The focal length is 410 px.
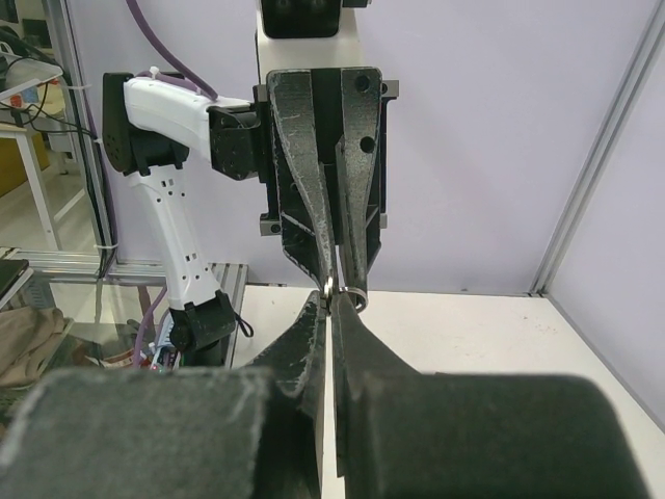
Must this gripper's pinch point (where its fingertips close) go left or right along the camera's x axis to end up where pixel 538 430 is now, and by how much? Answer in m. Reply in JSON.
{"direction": "right", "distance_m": 0.017}

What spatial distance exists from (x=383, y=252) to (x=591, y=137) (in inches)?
19.51

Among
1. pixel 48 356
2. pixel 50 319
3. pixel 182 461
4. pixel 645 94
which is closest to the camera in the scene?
pixel 182 461

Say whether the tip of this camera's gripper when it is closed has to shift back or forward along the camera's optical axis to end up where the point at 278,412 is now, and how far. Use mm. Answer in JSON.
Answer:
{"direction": "back", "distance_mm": 107}

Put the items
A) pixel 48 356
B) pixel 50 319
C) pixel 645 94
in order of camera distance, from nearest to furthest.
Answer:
pixel 645 94 < pixel 48 356 < pixel 50 319

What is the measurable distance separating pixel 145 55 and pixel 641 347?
1020 millimetres

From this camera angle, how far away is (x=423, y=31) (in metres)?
0.706

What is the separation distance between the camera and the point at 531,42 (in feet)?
2.382

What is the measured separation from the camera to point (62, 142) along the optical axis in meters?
0.741

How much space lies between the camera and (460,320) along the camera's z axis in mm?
843

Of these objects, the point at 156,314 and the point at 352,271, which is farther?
the point at 156,314

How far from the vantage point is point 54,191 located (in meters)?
2.509

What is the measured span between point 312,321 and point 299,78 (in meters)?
0.143

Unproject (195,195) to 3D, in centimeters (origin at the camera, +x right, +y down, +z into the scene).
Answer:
(-28.6, -11.7, 83.5)

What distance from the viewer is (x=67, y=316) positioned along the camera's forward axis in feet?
3.170

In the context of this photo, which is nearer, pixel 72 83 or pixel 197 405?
pixel 197 405

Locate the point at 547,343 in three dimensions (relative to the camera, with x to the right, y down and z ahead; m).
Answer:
(0.429, 0.184, 0.809)

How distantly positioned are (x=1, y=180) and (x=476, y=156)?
2984 mm

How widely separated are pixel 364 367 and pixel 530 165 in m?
0.904

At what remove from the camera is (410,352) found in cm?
74.4

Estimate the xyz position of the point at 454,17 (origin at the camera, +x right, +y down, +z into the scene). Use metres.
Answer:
(0.209, -0.408, 0.696)

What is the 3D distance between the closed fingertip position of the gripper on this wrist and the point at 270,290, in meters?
0.725

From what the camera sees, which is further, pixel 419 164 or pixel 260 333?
pixel 419 164

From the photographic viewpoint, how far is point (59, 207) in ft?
7.694

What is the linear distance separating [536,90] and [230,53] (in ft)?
1.895

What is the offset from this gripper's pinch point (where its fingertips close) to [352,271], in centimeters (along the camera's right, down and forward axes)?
(1.0, -0.9, 3.4)

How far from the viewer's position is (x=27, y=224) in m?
2.375
